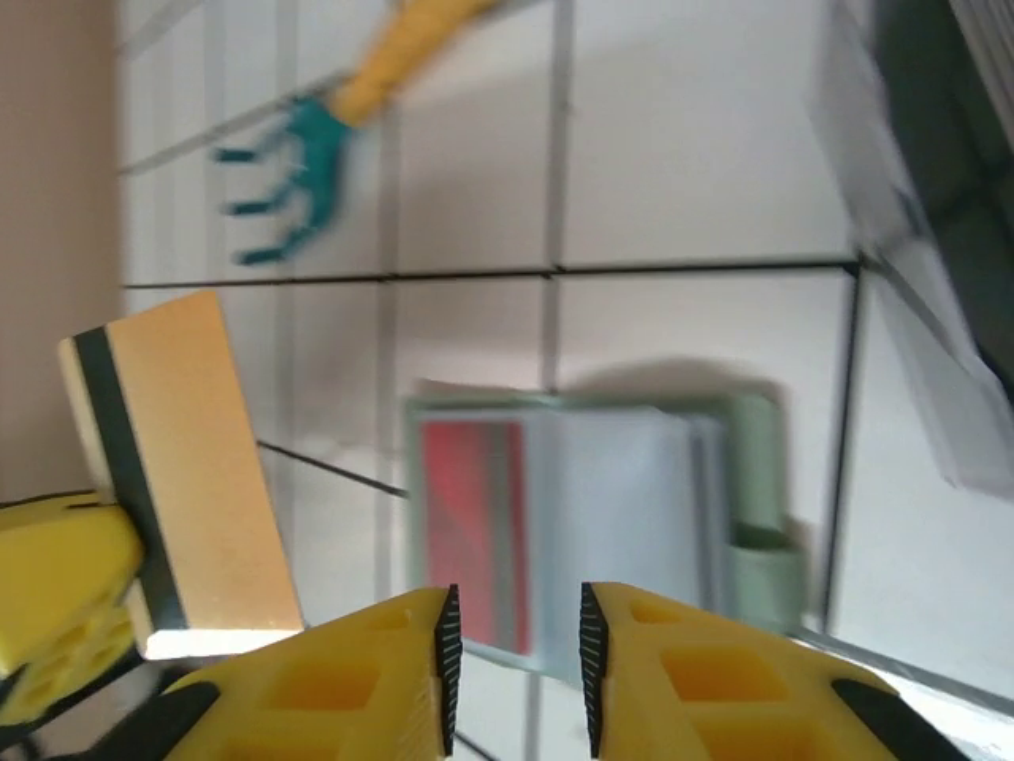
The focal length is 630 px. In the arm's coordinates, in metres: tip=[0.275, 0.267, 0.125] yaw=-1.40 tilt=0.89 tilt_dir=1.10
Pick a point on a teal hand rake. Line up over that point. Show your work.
Teal hand rake: pixel (293, 175)
Going straight down, the gripper lands at: (800, 513)
Offset right in the picture ≈ -0.255 m
Offset up in the picture ≈ 0.160 m
Picture right, in the arm's axes = (cos(yaw), sin(yaw)) = (cos(-1.40), sin(-1.40)) = (0.170, -0.985)
Picture up, in the arm's axes = (-sin(yaw), cos(yaw)) = (0.985, 0.170)
Move = offset right × picture right + offset up × picture up = -0.255 × (0.170, -0.985) + 0.160 × (0.985, 0.170) = (0.114, 0.278) m
Goal = tip + move = (0.275, 0.267) + (0.114, 0.278) = (0.389, 0.545) m
Length of the move = √(0.114² + 0.278²) = 0.300 m
Already lined up (within 0.02 m)? 0.300 ≥ 0.02, so no
